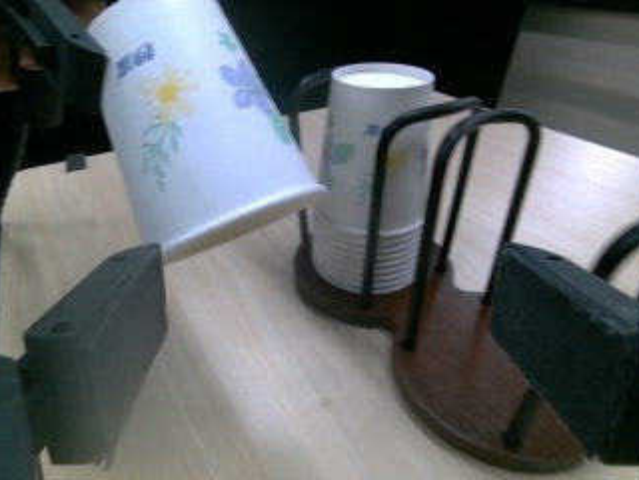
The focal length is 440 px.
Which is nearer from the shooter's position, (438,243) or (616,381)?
(616,381)

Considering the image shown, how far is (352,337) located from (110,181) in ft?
1.010

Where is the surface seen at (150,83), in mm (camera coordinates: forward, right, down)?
(131, -53, -49)

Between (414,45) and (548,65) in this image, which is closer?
(414,45)

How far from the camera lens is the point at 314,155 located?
19.04 inches

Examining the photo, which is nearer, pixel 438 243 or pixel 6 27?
pixel 6 27

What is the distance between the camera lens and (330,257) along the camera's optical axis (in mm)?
268

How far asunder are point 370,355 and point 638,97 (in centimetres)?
142.4

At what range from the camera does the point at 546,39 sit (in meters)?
1.430

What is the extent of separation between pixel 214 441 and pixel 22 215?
0.300 m

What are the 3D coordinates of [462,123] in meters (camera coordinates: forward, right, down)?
(0.188, 0.060, -0.050)

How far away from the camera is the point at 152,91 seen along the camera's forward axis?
0.430ft

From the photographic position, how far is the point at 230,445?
0.200 m

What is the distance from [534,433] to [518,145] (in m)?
0.383

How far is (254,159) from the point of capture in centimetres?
13.0

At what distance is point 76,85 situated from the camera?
0.454 ft

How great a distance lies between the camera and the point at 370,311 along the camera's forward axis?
0.261 metres

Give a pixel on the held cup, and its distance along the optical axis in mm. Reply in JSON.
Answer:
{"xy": [198, 121], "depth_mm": 129}
